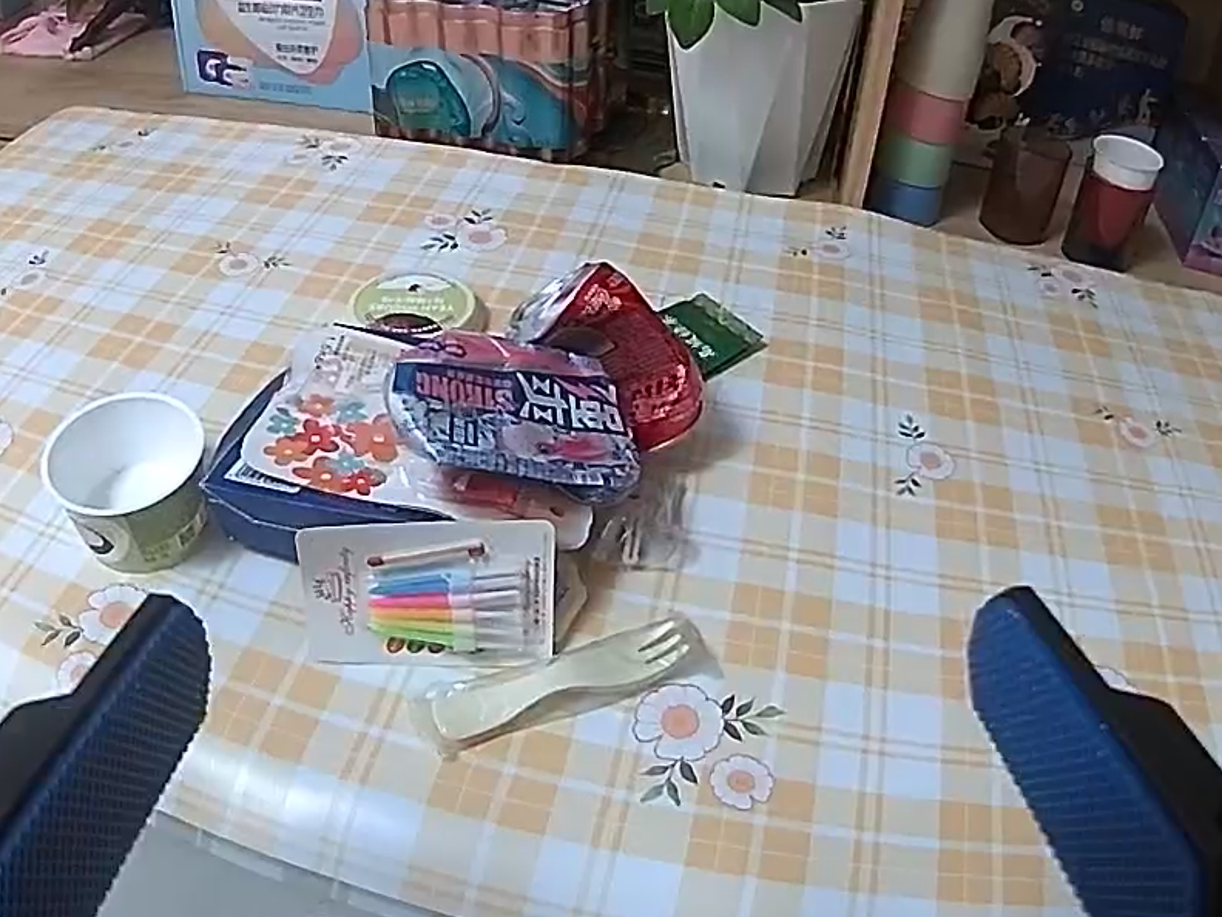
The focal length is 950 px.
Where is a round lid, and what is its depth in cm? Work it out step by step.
Position in the image: (415, 306)
Opposite edges: (349, 303), (480, 303)
Apparent size = 480 − 349 = 131 px
Actual size ≈ 8.4 cm
Distance = focal length × actual size / apparent size = 950 × 8.4 / 131 = 60.9 cm
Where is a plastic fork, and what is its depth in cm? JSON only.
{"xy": [570, 687], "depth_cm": 38.7}
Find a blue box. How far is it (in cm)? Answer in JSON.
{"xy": [284, 487], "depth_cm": 41.5}
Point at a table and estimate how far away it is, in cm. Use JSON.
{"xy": [978, 463], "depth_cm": 53.1}
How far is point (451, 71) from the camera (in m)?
0.800
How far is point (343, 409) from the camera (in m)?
0.462
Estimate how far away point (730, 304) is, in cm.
64.5
